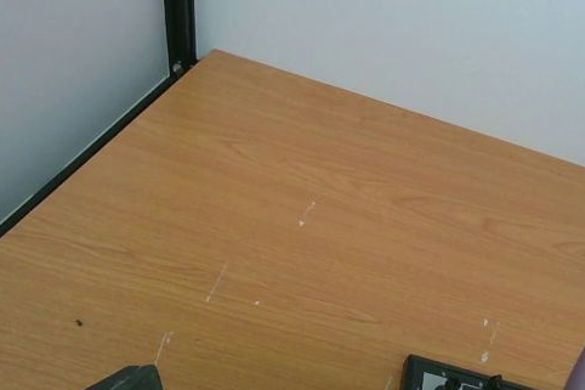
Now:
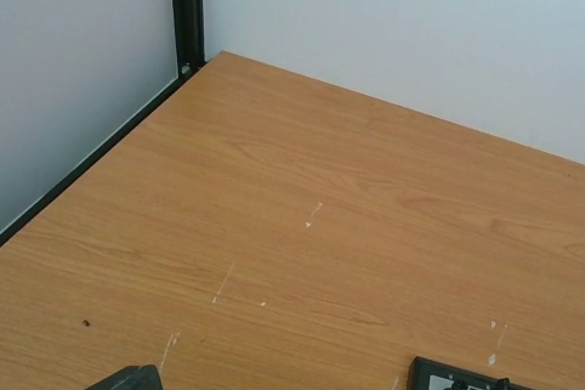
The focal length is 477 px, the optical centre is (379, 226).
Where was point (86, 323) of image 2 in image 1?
[79, 323]
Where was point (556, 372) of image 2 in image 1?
[548, 369]
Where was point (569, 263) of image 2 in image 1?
[560, 261]
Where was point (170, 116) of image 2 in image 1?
[162, 114]
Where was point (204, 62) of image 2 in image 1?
[196, 60]
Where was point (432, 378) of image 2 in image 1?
[426, 375]
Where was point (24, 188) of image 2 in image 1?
[14, 187]
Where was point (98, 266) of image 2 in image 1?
[91, 266]
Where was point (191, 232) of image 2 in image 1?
[184, 231]
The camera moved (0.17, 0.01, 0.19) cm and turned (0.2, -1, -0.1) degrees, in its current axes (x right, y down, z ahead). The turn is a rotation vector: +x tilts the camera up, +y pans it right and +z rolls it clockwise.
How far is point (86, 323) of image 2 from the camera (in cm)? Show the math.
Same point in image 1: (79, 323)
Lens distortion: small
With the camera's turn undone = (79, 323) rotated by (-0.2, 1, 0.1) degrees = (90, 323)
Shift in x = 90 - 86 = 4 px, too small to triangulate
Estimated depth ≈ 35.3 cm
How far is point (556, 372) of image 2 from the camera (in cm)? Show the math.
Same point in image 1: (548, 369)
Lens distortion: small
With the camera's turn undone = (548, 369) rotated by (-0.2, 1, 0.1) degrees = (557, 372)
Shift in x = 557 - 556 = 1 px, too small to triangulate
Estimated depth ≈ 42.4 cm
